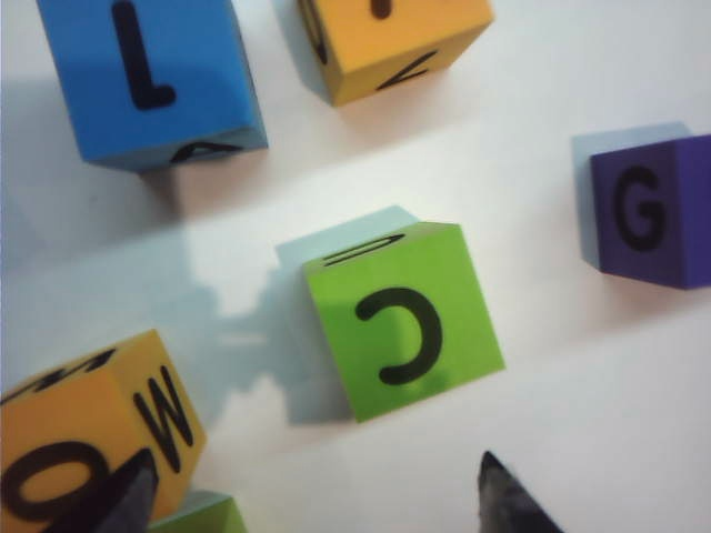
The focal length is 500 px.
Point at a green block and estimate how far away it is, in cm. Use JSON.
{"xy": [398, 299], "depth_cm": 15.7}
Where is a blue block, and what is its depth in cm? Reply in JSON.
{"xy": [153, 71], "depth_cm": 14.3}
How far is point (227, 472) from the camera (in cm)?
20.7
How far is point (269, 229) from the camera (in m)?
0.200
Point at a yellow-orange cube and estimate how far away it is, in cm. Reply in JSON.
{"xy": [80, 416], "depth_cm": 14.8}
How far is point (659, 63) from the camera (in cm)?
21.3
